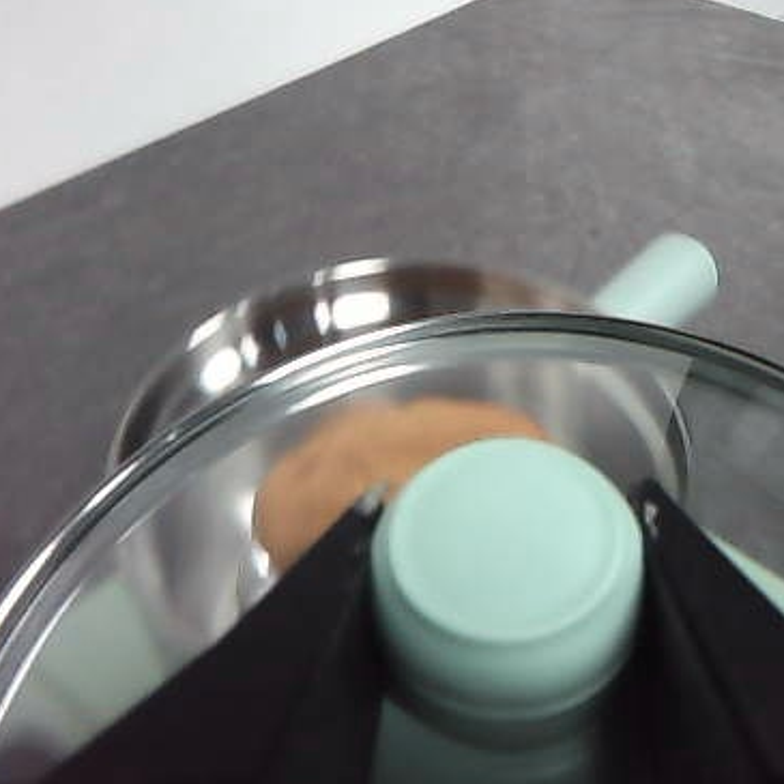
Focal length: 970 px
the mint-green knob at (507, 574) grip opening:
0.028 meters
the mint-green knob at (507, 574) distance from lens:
0.101 meters
